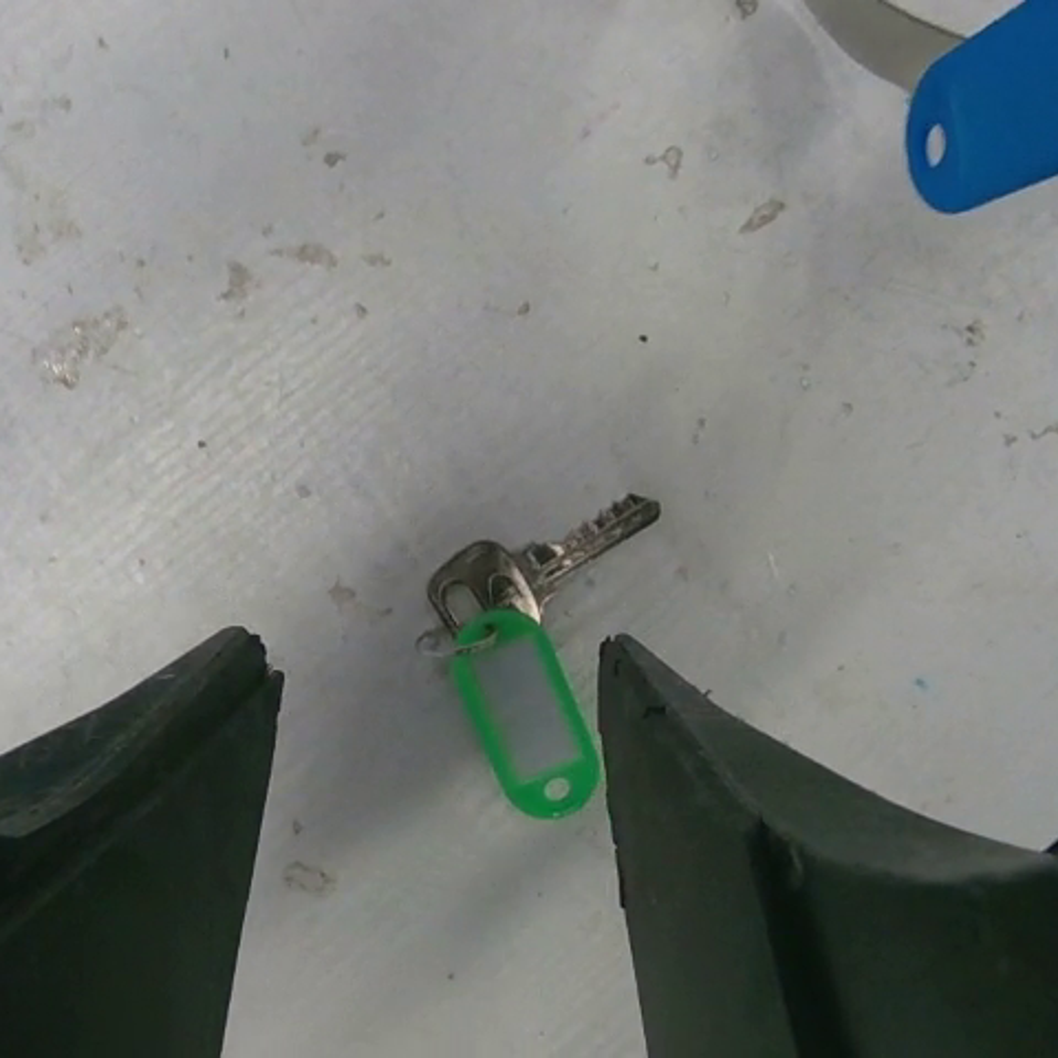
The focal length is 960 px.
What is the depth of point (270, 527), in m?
0.202
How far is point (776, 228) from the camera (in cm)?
20.6
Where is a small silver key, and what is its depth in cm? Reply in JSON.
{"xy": [510, 578], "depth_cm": 20.6}
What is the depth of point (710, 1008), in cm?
7.7
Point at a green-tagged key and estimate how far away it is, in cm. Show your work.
Pixel: (510, 673)
Edges: (481, 613), (567, 813)
Size in the image = sqrt((567 - 481)^2 + (813 - 613)^2) = 218 px
Real size: about 4.9 cm
Depth = focal length * real size / size in the image = 960 * 4.9 / 218 = 21.6 cm
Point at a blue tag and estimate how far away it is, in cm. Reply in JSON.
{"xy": [1048, 93], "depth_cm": 12.1}
